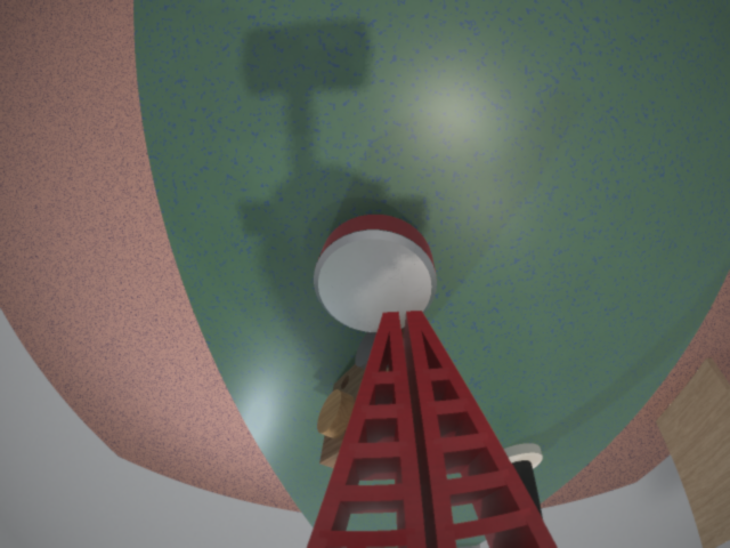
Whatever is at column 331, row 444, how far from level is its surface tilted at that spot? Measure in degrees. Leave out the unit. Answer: 89
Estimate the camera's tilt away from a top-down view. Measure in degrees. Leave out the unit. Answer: 33
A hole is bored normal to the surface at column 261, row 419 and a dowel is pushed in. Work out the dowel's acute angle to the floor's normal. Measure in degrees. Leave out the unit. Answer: 0
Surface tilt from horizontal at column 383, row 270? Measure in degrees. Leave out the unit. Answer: 0
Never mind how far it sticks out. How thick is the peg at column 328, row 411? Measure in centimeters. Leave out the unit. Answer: 4
